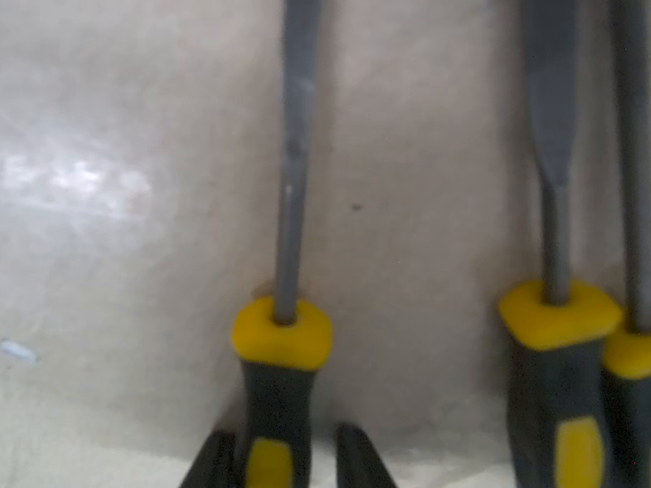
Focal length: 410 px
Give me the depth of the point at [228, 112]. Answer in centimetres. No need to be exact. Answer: 6 centimetres
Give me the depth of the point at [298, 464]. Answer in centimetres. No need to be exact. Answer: 8 centimetres
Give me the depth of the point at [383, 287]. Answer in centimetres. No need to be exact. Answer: 8 centimetres
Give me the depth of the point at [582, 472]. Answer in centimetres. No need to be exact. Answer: 9 centimetres
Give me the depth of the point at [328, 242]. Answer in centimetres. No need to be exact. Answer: 7 centimetres
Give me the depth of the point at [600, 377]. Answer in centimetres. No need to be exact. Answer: 9 centimetres
